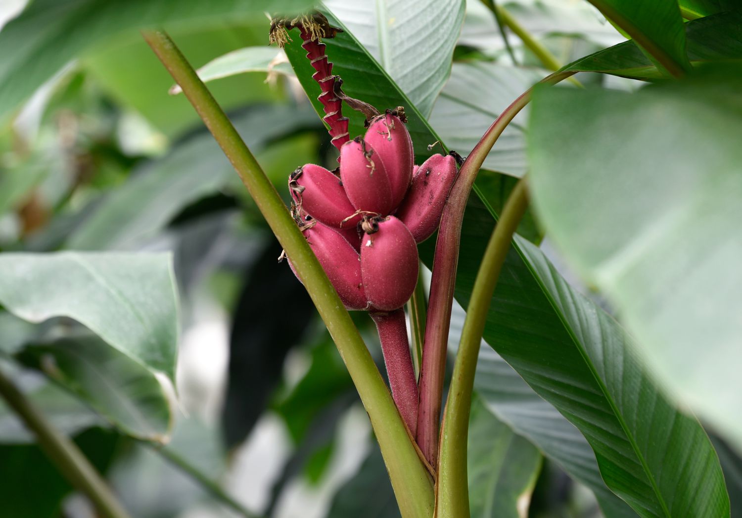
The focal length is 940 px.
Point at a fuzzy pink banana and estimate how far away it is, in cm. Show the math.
Pixel: (393, 151)
Opposite edges: (387, 110), (400, 202)
Span in the image = sqrt((400 - 387)**2 + (202 - 110)**2) = 93 px
Actual span ~ 6.6 cm
Depth = focal length * actual span / span in the image = 940 * 6.6 / 93 = 66.7 cm
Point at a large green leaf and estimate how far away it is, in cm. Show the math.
Pixel: (531, 314)
Opposite edges: (294, 43), (691, 507)
Span in the image = sqrt((691 - 294)**2 + (507 - 43)**2) = 611 px
Actual span ~ 46.6 cm
Depth = focal length * actual span / span in the image = 940 * 46.6 / 611 = 71.7 cm
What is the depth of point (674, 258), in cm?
42.9
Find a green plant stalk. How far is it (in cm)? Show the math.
Pixel: (449, 277)
Opposite edges: (426, 458), (544, 78)
Span in the image = sqrt((544 - 426)**2 + (458 - 78)**2) = 398 px
Actual span ~ 26.2 cm
Depth = focal length * actual span / span in the image = 940 * 26.2 / 398 = 61.9 cm
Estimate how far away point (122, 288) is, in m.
0.822
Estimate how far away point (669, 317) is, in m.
0.413
